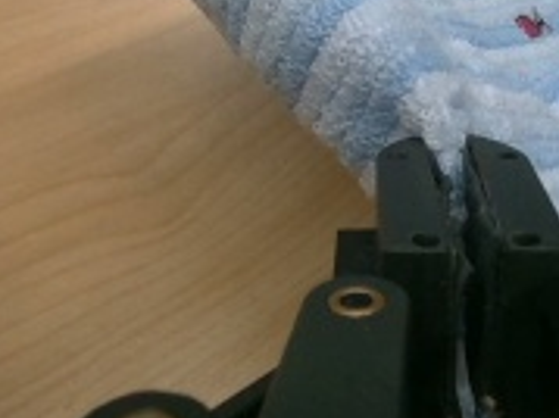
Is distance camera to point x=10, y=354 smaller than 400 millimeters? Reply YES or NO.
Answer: YES
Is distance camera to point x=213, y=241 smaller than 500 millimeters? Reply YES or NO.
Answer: YES
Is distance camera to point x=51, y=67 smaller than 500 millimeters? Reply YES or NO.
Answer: YES
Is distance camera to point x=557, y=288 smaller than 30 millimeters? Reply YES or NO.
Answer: NO
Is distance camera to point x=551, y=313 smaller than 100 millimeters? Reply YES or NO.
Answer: YES
